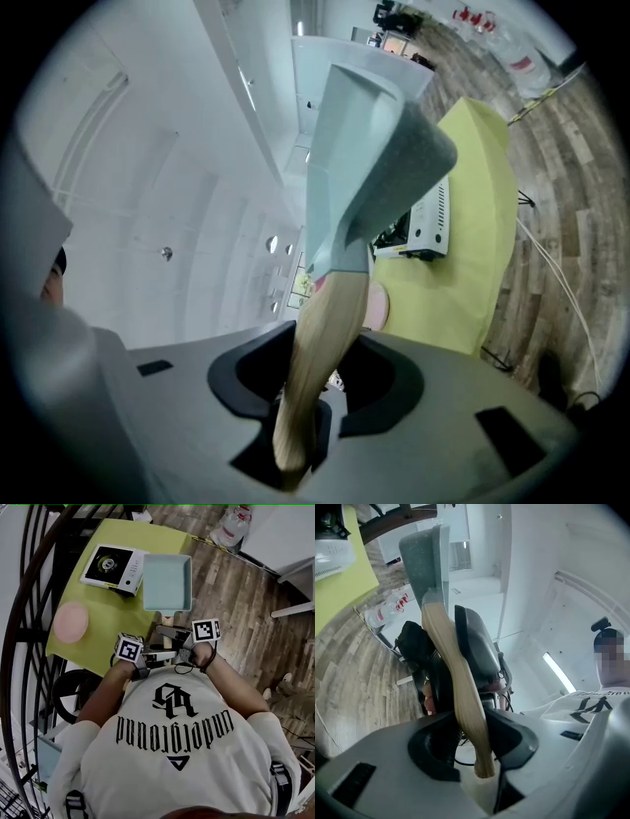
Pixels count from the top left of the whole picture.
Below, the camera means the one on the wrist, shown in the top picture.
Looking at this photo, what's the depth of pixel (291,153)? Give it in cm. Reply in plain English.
Pixel (291,153) sits 386 cm from the camera.
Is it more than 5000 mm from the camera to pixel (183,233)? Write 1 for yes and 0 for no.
0
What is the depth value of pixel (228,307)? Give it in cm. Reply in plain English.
The depth of pixel (228,307) is 481 cm.
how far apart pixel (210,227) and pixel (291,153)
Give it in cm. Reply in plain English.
From pixel (210,227) to pixel (291,153) it is 304 cm.
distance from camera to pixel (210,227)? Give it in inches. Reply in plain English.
The z-distance from the camera to pixel (210,227) is 129 in.
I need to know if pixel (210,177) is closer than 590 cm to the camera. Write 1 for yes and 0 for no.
1
